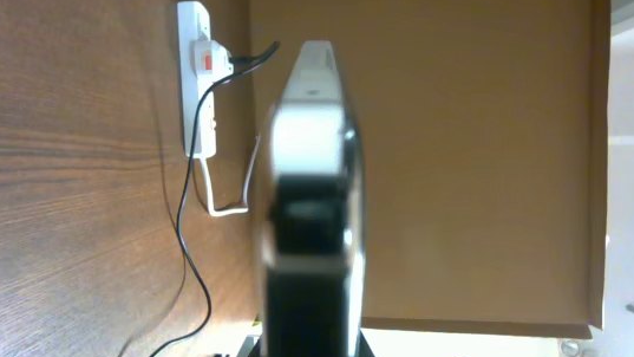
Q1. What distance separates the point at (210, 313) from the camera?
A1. 0.587 m.

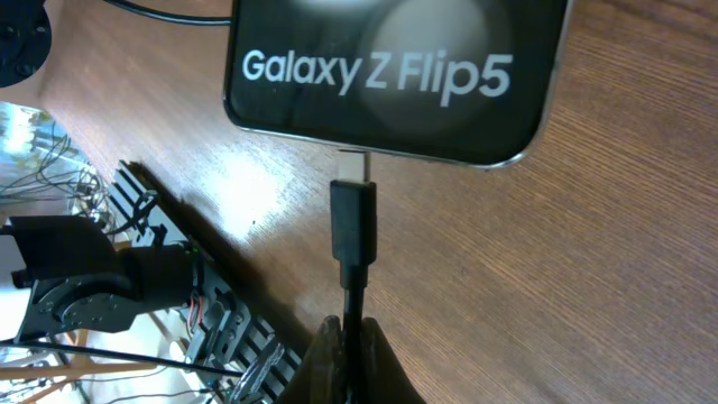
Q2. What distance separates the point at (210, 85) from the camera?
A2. 0.414 m.

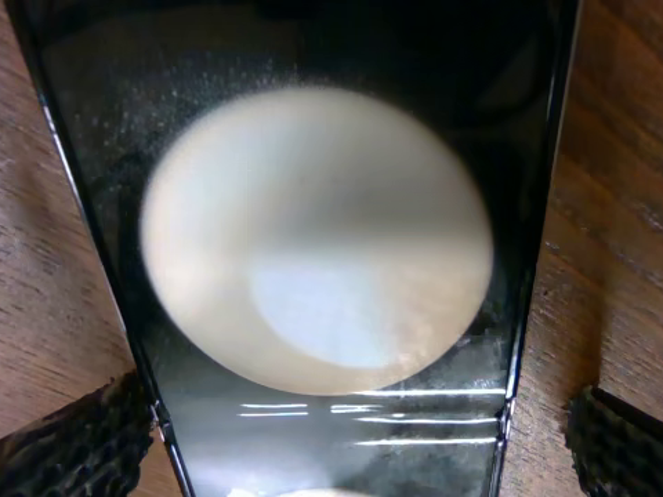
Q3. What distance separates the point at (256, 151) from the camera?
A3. 0.063 m.

